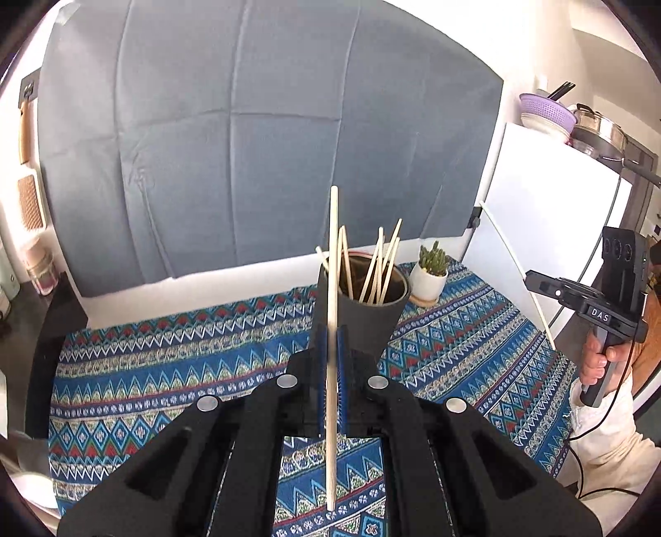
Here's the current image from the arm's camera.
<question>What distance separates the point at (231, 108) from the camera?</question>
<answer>328 mm</answer>
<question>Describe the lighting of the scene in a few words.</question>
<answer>Bright, with a washed-out white wall.</answer>
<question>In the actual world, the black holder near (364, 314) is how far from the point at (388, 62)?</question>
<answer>492 mm</answer>
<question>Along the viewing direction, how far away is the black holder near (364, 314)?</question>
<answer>254 mm</answer>
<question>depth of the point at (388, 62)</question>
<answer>382 mm</answer>
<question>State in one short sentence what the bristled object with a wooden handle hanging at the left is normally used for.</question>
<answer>It is normally used for brushing.</answer>
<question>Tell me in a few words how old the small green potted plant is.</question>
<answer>Can't tell from the photo.</answer>
